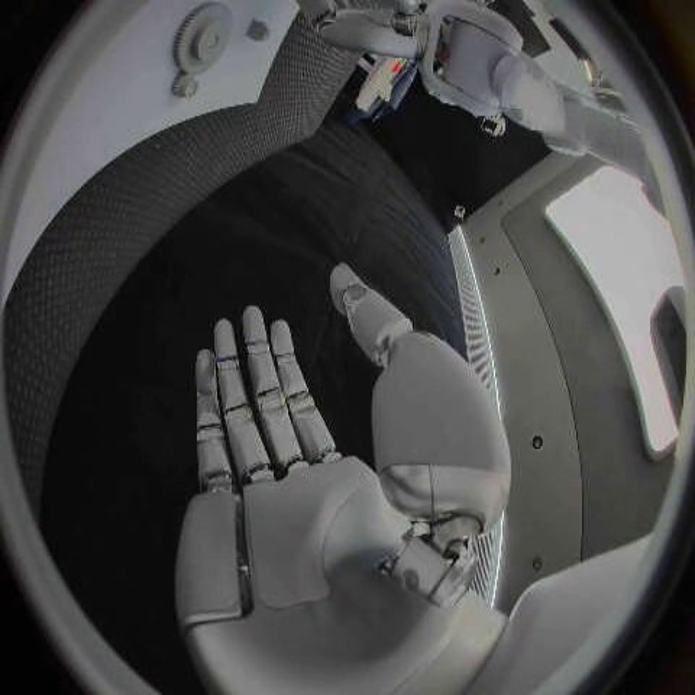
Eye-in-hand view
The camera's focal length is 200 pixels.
**Question:** So how far is point (x=193, y=196) from point (x=207, y=170)?
A. 18 mm
B. 38 mm
**Answer:** B

**Question:** Estimate depth: point (x=193, y=196).
A. 205 mm
B. 112 mm
**Answer:** A

**Question:** What depth would a depth sensor at the camera report for point (x=207, y=170)?
A. 1545 mm
B. 396 mm
C. 201 mm
D. 782 mm
**Answer:** C

